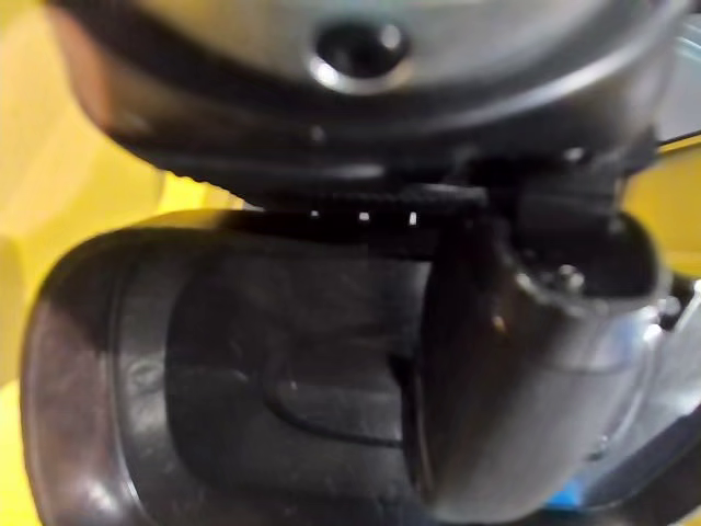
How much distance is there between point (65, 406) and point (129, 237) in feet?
0.155

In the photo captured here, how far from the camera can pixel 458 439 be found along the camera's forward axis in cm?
5.2

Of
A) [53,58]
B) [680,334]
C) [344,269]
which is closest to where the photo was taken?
[344,269]

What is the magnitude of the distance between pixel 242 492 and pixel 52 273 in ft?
0.260

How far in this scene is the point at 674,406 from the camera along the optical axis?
0.115 meters

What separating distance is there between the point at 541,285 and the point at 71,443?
0.377 feet

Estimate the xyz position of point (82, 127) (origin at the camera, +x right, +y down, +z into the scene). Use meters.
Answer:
(-0.157, -0.086, 0.180)

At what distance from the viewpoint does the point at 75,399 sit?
85 millimetres

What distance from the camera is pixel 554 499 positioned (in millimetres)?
130

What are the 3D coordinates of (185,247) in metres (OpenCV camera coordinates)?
(-0.043, -0.008, 0.078)

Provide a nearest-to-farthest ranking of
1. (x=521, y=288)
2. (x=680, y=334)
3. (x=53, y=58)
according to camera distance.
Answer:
1. (x=521, y=288)
2. (x=680, y=334)
3. (x=53, y=58)

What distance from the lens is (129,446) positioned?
0.090 m

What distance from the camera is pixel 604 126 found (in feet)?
0.140

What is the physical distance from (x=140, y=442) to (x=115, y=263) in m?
0.049

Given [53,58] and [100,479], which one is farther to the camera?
[53,58]

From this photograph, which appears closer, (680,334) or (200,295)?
(200,295)

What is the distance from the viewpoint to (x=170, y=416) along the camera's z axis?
88mm

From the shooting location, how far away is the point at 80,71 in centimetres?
4.2

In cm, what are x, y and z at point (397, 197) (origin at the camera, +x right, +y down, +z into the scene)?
(0.5, -1.4, 5.6)

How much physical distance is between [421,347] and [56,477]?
0.323 feet

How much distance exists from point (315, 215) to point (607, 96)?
0.053 m

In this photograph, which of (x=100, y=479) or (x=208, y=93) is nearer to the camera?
(x=208, y=93)

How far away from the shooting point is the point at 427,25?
34 millimetres
